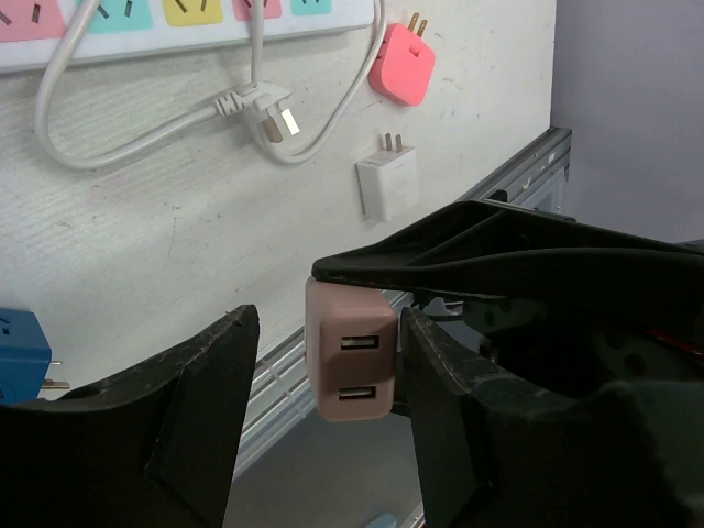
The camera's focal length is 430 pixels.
The camera's distance to the surface at [30, 285] comes out to 25.4 centimeters.
Straight-line distance, the surface at [30, 285] to the surface at [180, 369]: 22.5 centimeters.
The camera is separated from the surface at [299, 389] by 45.1 centimeters.
The surface at [230, 160] appears at a camera distance of 31.5 centimeters.
The surface at [683, 229] is at a depth of 63.7 centimeters.
Between the surface at [678, 24] and the surface at [180, 369], the more distant from the lens is the surface at [678, 24].
